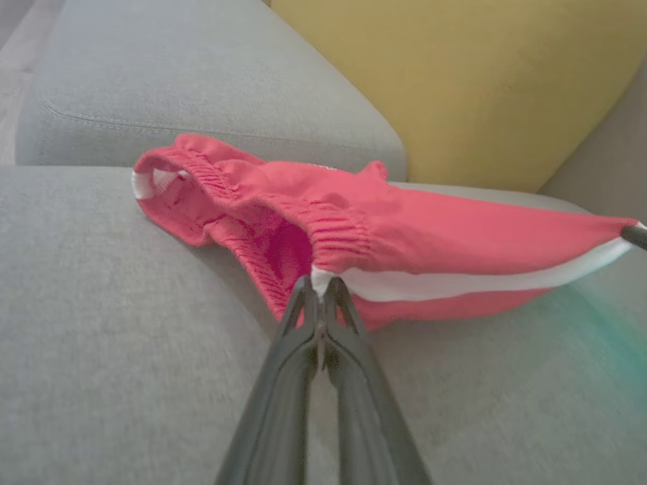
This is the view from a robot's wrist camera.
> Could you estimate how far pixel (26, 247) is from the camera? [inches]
6.6 inches or so.
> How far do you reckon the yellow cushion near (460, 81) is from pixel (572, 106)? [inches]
Roughly 7.6 inches.
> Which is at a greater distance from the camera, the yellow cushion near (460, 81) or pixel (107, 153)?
Probably the yellow cushion near (460, 81).
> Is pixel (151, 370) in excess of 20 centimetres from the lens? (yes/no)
no
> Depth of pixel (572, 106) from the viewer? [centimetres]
Depth: 54.7 centimetres.
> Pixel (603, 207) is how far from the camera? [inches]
Somewhere near 25.2 inches.
